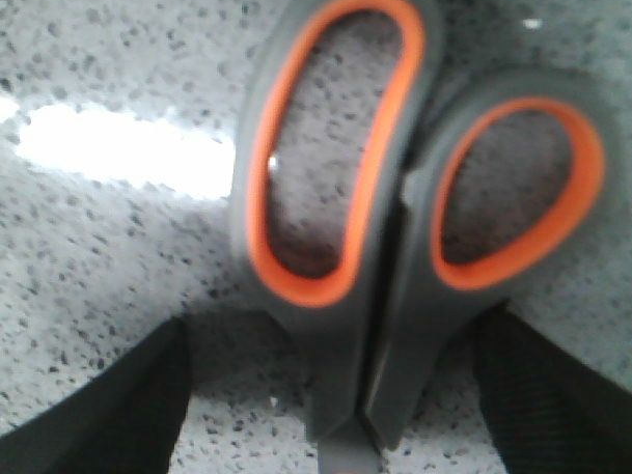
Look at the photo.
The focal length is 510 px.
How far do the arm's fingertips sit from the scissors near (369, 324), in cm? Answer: The scissors near (369, 324) is 1.0 centimeters away.
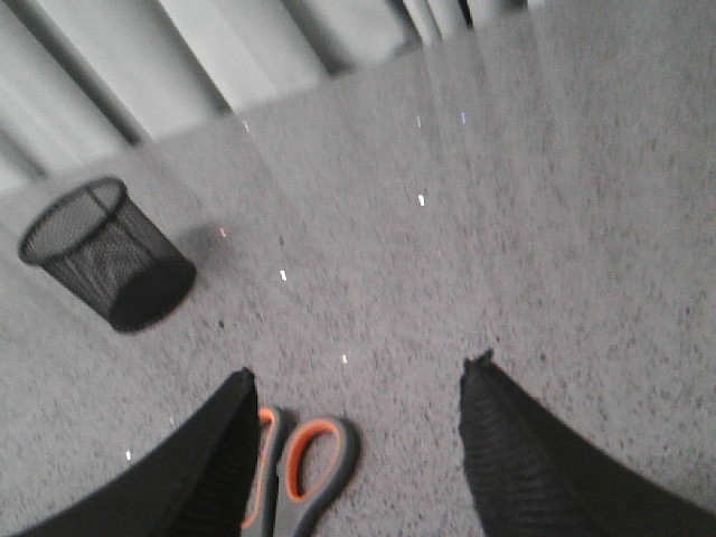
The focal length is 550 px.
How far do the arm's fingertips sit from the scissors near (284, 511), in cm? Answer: The scissors near (284, 511) is 19.6 centimeters away.
